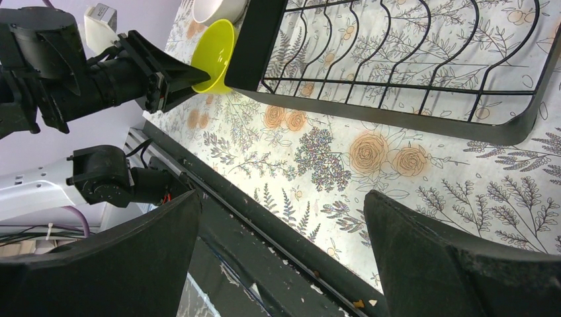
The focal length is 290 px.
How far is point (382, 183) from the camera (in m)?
0.262
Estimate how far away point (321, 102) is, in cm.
23.8
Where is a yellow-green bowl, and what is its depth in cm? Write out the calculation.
Position in the image: (215, 46)
Endpoints: (209, 93), (217, 20)
Apparent span = √((217 − 209)² + (93 − 20)²) = 73 px
Physical span ≈ 11.2 cm
Depth = focal length × physical span / apparent span = 290 × 11.2 / 73 = 44.5 cm
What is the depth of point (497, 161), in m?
0.206
